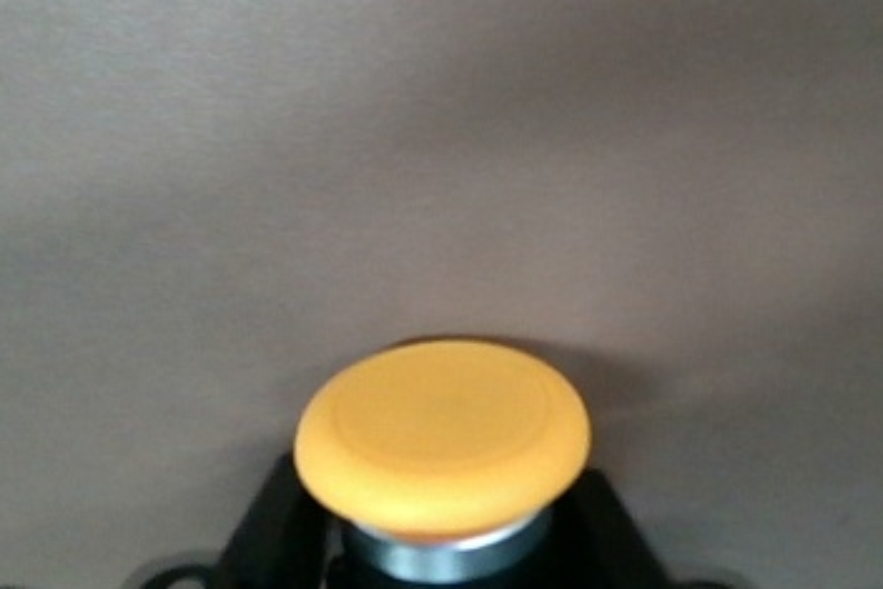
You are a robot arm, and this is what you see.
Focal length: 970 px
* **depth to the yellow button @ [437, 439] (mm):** 122
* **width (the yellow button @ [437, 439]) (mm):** 37
